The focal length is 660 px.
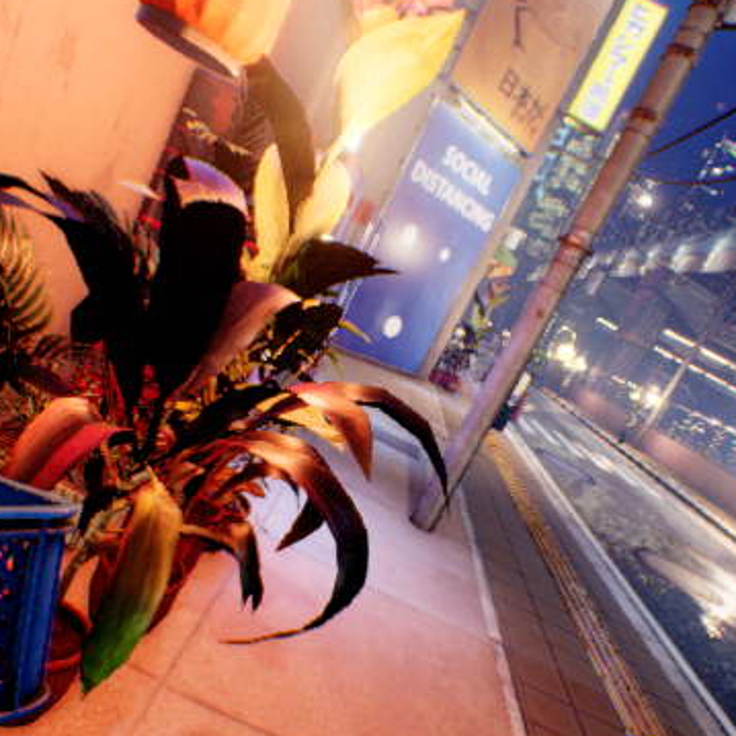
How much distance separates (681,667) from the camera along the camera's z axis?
216 inches

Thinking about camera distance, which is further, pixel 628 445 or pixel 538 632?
pixel 628 445

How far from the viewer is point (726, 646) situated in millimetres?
6737

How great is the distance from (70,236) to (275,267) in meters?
1.17

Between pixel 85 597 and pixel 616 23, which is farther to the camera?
pixel 616 23

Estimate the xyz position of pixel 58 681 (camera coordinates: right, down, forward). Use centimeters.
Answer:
(-87, 89, 176)

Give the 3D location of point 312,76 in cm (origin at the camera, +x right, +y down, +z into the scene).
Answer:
(-39, -199, 479)

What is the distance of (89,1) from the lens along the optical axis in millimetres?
2447

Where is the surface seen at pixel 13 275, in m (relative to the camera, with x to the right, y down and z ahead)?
(-1.04, -0.26, 1.96)

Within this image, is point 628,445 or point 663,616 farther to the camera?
point 628,445

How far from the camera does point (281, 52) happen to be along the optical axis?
459 centimetres

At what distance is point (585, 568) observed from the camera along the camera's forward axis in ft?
20.3

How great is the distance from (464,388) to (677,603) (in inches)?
375

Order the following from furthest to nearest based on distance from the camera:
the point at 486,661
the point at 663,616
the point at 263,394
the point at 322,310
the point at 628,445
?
the point at 628,445, the point at 663,616, the point at 486,661, the point at 322,310, the point at 263,394

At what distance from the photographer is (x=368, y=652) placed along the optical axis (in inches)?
118

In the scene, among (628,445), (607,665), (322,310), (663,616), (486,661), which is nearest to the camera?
(322,310)

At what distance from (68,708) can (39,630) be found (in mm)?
1420

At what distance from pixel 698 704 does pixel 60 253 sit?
188 inches

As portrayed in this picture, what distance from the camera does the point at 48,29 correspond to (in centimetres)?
230

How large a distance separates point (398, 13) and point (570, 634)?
390 cm

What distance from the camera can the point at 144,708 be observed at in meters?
2.05

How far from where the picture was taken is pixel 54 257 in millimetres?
2956

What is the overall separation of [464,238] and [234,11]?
1098cm
